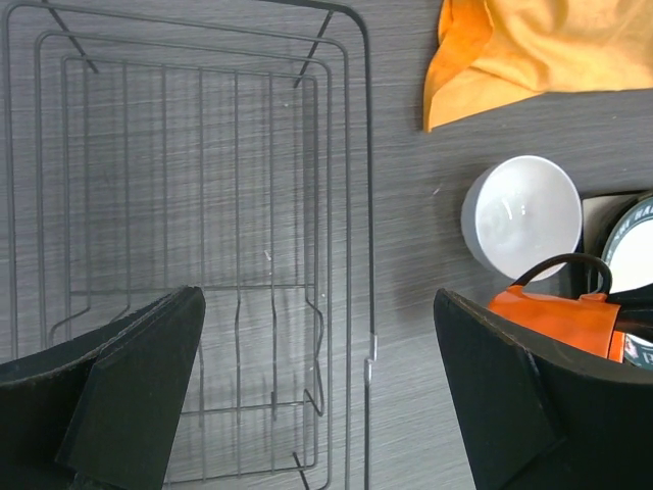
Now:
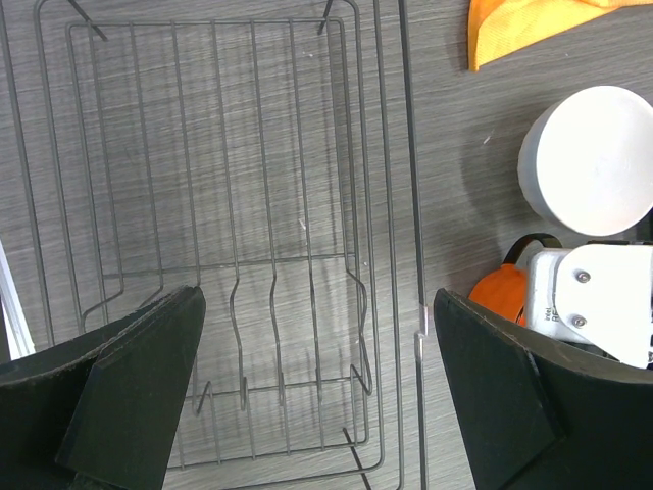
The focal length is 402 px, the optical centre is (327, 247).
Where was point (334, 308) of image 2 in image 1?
[292, 335]
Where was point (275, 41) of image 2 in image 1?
[255, 90]
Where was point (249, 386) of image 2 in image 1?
[205, 408]
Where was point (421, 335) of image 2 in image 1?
[371, 363]
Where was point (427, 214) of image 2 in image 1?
[381, 253]
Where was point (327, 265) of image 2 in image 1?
[287, 295]
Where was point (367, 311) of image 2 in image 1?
[323, 340]
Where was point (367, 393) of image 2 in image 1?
[320, 417]
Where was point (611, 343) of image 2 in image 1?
hidden
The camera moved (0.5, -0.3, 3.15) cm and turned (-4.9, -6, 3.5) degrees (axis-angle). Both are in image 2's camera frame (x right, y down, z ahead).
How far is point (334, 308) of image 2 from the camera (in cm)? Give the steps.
Same point in image 1: (292, 335)
Lens distortion: small
Corrected for the turn = (292, 335) rotated by (4.9, 6, -3.5) degrees = (339, 300)
Disparity in y = 300 - 308 = -8 px, too small to triangulate
Depth by eye ≈ 36.4 cm
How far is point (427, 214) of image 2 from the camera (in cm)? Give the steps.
Same point in image 1: (381, 253)
Lens distortion: small
Corrected for the turn = (381, 253) rotated by (4.9, 6, -3.5) degrees = (424, 214)
Disparity in x = 424 - 427 = -3 px, too small to triangulate
Depth by eye ≈ 36.8 cm
